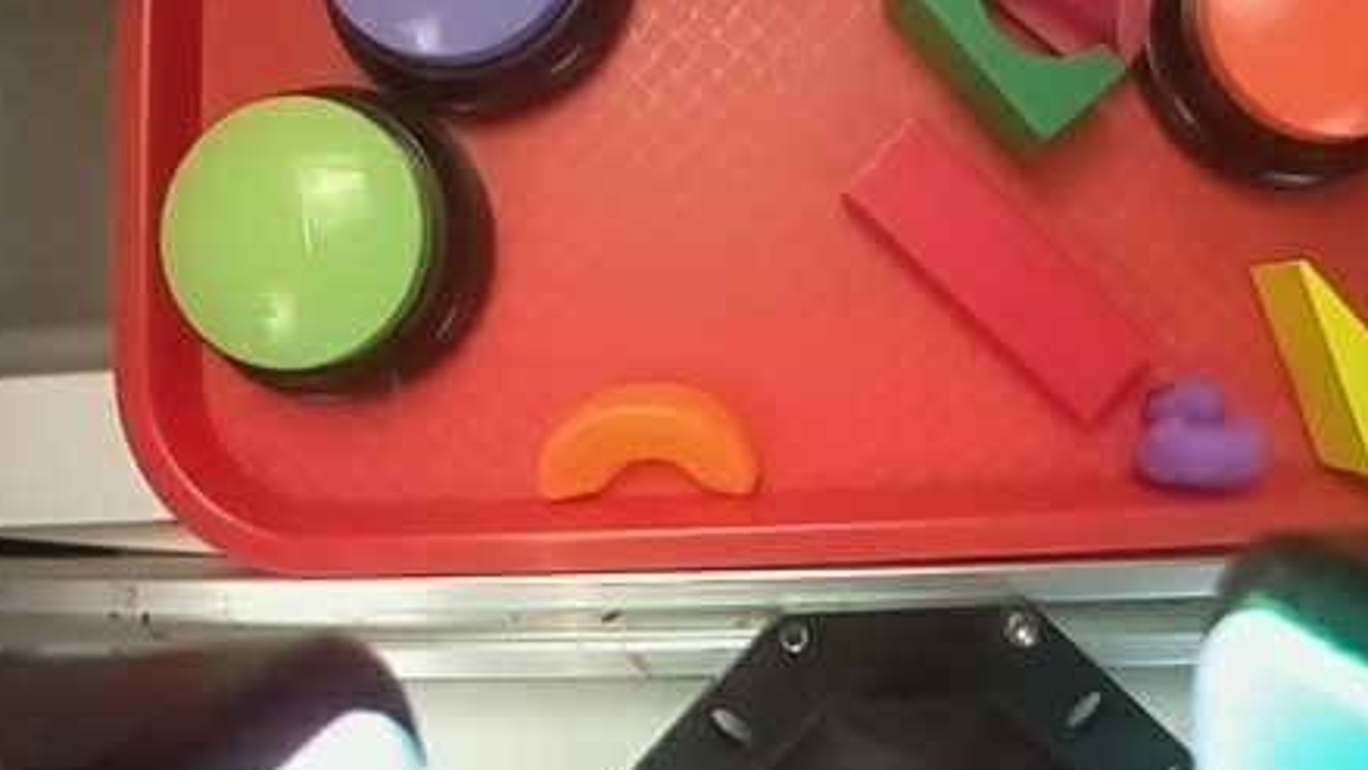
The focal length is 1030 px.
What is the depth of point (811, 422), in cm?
29.2
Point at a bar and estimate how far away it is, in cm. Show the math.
Location: (992, 269)
Edge pixels: (876, 154), (1124, 391)
Size in the image = sqrt((1124 - 876)^2 + (391 - 154)^2) = 343 px
Real size ≈ 9.4 cm
Distance = focal length * real size / size in the image = 1030 * 9.4 / 343 = 28.2 cm
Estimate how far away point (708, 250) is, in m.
0.293
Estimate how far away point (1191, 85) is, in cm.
27.4
